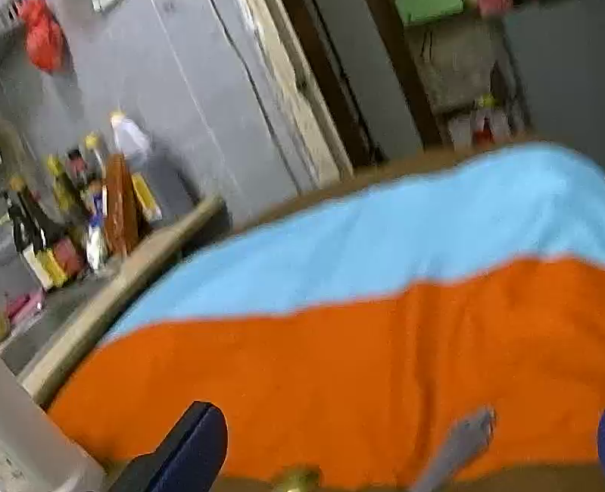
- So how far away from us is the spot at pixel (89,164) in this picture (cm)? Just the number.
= 98.8
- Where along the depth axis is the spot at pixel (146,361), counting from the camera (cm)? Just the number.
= 40.3
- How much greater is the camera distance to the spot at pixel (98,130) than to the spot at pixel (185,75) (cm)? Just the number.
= 14.4
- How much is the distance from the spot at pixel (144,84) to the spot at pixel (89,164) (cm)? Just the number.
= 24.9
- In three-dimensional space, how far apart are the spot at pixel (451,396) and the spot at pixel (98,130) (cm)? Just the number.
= 97.9
